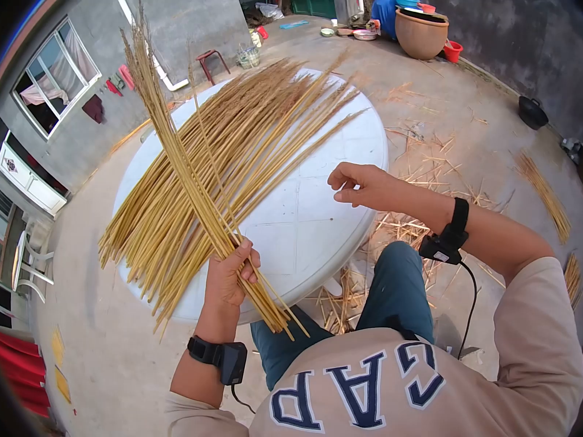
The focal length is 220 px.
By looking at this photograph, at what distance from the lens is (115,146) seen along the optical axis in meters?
2.367

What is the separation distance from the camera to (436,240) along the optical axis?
0.283 meters

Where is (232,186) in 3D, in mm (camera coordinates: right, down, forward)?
(-131, -69, 478)

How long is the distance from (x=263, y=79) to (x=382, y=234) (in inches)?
35.77

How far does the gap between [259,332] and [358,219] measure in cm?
38.6

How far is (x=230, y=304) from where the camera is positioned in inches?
12.20

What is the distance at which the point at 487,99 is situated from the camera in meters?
1.369

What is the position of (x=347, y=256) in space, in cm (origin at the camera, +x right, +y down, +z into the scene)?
(10.2, 7.0, 39.6)

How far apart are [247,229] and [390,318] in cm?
37.5

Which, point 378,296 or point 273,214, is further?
point 378,296

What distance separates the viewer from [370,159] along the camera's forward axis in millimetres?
446

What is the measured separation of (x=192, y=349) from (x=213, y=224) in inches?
7.67

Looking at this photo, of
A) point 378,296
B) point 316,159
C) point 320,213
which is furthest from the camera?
point 378,296

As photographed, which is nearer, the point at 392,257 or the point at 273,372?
the point at 273,372

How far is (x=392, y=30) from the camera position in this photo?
6.224 ft

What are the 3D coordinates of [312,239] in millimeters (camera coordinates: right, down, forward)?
(38, 38, 395)

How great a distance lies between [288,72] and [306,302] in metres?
0.934

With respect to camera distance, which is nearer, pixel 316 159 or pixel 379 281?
pixel 316 159

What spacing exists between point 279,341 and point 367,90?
1.978 m

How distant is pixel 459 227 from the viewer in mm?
229

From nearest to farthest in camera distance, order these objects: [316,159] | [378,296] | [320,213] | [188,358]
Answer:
1. [188,358]
2. [320,213]
3. [316,159]
4. [378,296]

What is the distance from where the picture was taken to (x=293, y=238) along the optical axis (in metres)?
0.407

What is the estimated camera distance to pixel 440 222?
0.246 m
